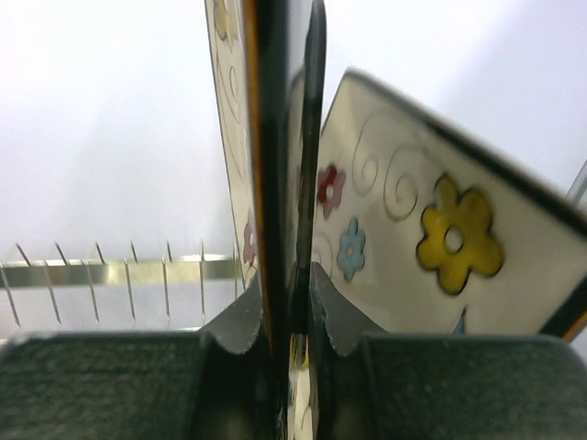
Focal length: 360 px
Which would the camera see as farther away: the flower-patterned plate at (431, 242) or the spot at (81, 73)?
The spot at (81, 73)

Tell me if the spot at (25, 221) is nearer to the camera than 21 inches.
Yes

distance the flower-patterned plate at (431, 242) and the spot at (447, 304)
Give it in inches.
~1.1 inches

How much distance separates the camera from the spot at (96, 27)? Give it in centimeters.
~29.2 centimeters

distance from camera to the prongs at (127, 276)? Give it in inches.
~12.7 inches

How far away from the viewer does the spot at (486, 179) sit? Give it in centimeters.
~12.5 centimeters

